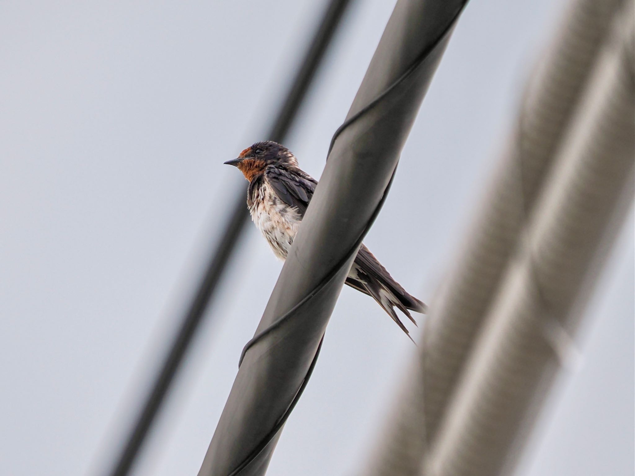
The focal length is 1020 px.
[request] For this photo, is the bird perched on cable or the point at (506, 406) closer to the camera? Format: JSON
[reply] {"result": "point at (506, 406)"}
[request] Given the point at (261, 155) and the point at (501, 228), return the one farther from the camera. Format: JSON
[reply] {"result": "point at (261, 155)"}
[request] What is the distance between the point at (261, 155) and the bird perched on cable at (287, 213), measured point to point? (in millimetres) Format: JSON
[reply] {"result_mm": 75}
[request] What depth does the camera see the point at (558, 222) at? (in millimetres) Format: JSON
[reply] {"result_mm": 424}
